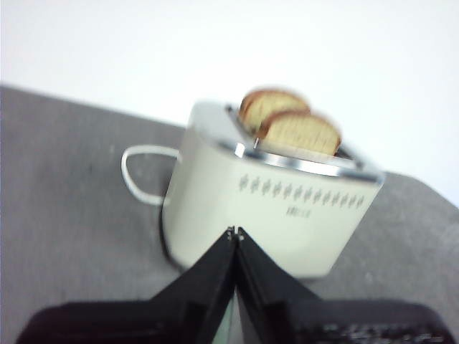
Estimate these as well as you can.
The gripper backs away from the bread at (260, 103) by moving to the left.
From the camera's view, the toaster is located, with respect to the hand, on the right.
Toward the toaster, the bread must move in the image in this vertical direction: down.
